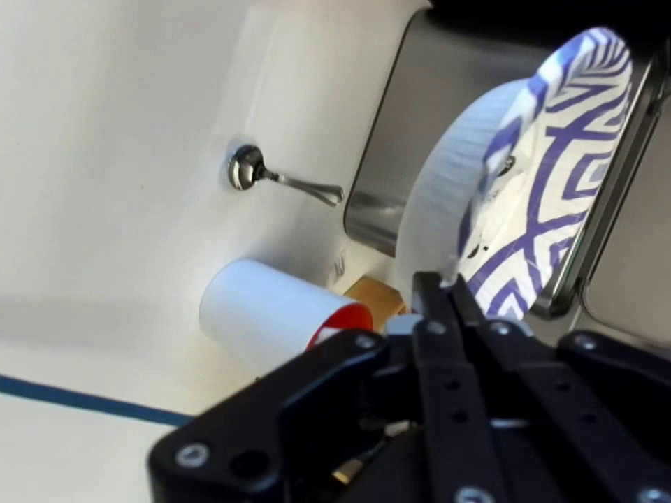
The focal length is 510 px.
### At what distance from the camera does the spot at pixel (292, 46) appear?
37.5 cm.

### Any idea how far the spot at pixel (460, 447) is from the spot at pixel (51, 418)?
33.2 cm.

### Depth to the spot at pixel (235, 228), please.
39.6 cm.

